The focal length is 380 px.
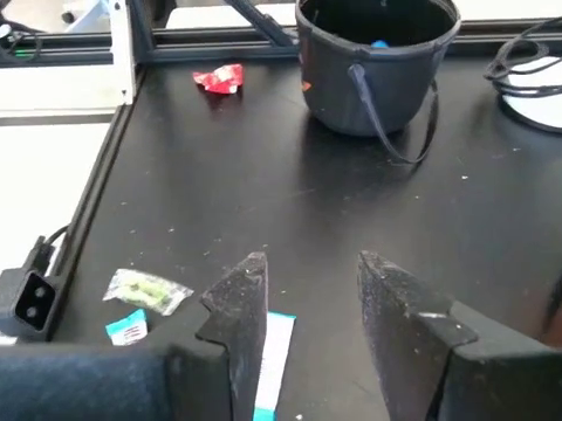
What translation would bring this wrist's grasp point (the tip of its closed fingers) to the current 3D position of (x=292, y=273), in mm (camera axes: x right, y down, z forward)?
(1, 41, 251)

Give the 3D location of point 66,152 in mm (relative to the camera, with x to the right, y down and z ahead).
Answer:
(-270, -73, 473)

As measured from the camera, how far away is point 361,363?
1.012 feet

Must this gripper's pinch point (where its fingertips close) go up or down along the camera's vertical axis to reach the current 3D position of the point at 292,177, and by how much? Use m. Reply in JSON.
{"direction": "up", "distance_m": 0.056}

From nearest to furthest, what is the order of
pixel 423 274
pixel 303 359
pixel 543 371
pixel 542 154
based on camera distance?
pixel 543 371, pixel 303 359, pixel 423 274, pixel 542 154

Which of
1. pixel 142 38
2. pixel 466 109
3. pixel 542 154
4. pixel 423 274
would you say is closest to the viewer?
pixel 423 274

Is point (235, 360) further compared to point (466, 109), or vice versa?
point (466, 109)

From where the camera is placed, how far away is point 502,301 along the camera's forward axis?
339mm

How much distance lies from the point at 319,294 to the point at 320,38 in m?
0.25

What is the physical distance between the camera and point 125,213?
40.8 centimetres

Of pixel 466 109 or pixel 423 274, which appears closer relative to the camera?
pixel 423 274

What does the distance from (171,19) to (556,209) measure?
2.111 ft

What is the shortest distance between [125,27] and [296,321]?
17.80 inches

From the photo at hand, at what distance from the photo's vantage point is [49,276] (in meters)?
0.36

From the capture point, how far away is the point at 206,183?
434 mm

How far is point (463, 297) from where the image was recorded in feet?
1.12

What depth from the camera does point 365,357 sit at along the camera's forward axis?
0.31 meters

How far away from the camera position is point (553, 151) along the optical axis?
453 millimetres

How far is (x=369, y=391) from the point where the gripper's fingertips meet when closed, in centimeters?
23.1

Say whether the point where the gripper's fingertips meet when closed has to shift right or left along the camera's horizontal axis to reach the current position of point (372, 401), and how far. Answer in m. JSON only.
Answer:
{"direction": "right", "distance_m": 0.061}

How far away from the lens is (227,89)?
1.757 feet

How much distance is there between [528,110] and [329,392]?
0.42 meters

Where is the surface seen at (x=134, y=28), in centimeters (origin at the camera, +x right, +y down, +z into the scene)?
(-21.3, -26.3, 54.4)

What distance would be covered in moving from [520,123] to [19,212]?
612mm

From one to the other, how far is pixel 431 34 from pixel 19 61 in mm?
608

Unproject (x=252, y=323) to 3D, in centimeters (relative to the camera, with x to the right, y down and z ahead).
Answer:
(-0.6, 2.3, 7.9)

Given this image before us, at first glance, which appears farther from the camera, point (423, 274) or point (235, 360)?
point (423, 274)
